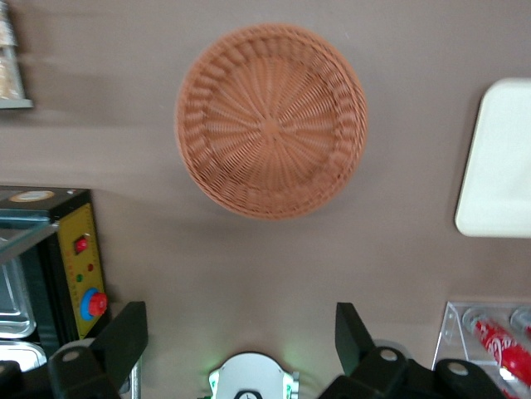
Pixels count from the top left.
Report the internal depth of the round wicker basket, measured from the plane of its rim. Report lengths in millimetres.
45 millimeters.
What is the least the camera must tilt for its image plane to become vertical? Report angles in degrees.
72°.
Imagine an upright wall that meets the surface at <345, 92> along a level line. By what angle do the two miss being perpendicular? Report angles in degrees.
62°.
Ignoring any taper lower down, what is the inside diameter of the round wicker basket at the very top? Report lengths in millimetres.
274 millimeters.
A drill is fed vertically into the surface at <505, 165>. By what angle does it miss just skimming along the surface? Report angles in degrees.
90°.
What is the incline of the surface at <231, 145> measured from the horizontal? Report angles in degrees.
1°.
